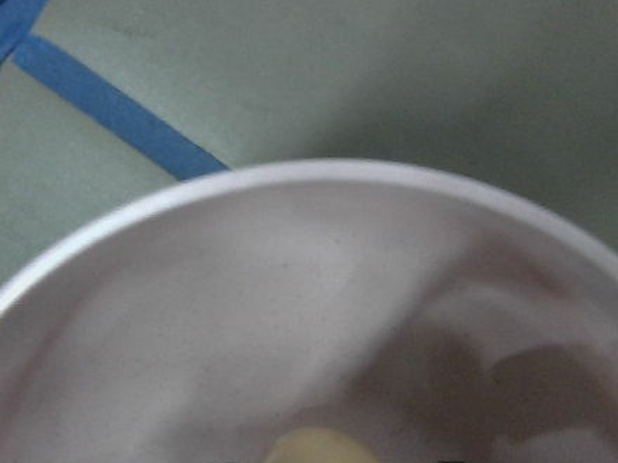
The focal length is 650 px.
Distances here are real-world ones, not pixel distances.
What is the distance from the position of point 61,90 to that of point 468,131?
0.339 feet

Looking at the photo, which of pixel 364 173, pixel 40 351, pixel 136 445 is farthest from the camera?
pixel 136 445

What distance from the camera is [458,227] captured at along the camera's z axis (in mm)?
126

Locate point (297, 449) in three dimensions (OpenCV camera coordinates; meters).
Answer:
(-0.003, 0.050, 0.148)

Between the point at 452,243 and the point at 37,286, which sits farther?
the point at 452,243

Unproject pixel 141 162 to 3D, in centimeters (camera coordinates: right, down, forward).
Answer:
(-4.3, -1.8, 16.6)

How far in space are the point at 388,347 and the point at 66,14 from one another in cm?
11.5

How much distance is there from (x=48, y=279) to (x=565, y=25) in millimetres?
138

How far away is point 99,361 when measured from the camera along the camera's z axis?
151mm

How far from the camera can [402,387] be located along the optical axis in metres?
0.169

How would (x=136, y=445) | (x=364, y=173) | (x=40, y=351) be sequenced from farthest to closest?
(x=136, y=445) > (x=40, y=351) > (x=364, y=173)

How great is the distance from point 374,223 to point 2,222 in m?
0.096

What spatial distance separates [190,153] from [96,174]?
25 mm

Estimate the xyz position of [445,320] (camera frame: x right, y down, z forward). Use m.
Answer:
(0.034, 0.022, 0.160)

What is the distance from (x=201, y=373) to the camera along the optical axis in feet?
0.537

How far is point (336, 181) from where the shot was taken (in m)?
0.101

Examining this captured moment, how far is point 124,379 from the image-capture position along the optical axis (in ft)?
0.514

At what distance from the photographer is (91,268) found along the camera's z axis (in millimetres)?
118

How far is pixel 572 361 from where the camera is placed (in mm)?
143

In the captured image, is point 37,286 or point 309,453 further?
point 309,453

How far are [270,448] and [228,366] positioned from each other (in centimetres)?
2.3

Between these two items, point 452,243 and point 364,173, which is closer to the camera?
point 364,173

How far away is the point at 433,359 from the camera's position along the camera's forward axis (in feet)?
0.544
